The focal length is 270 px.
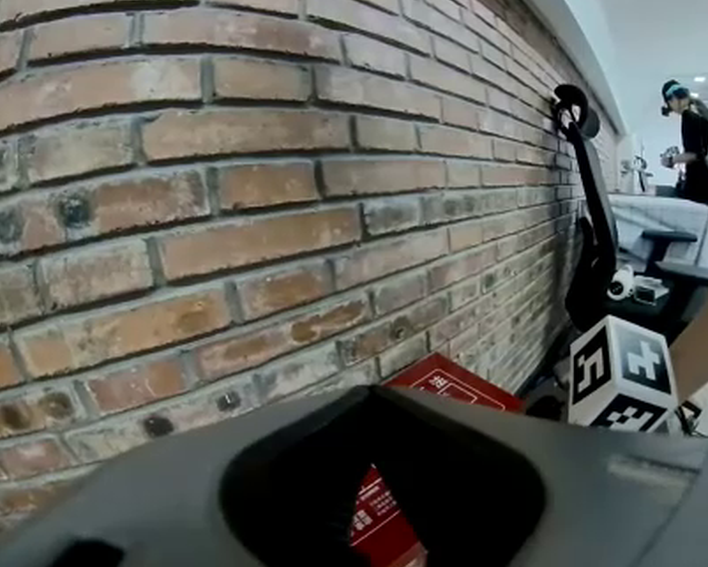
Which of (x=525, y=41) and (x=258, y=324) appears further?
(x=525, y=41)

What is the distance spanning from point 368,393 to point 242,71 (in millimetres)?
315

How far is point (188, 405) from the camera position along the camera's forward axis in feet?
0.873

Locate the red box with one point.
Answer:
(384, 536)

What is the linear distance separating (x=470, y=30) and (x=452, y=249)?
1.565 ft

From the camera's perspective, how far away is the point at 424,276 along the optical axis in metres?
0.438

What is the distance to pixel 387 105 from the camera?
12.87 inches

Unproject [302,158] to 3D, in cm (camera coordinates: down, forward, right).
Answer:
(-14.3, 28.2, -5.9)

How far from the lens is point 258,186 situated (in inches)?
10.35

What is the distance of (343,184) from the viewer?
1.044 feet

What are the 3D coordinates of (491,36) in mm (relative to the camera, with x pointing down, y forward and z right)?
(-580, 434, 327)

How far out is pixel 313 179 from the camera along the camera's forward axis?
29.5cm

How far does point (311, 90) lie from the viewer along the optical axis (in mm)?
265

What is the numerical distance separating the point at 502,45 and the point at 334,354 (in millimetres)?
802

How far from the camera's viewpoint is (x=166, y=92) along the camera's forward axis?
18.7 centimetres

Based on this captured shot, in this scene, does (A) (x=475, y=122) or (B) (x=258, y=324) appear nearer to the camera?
(B) (x=258, y=324)

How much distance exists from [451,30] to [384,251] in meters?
0.455

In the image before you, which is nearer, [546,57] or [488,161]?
[488,161]
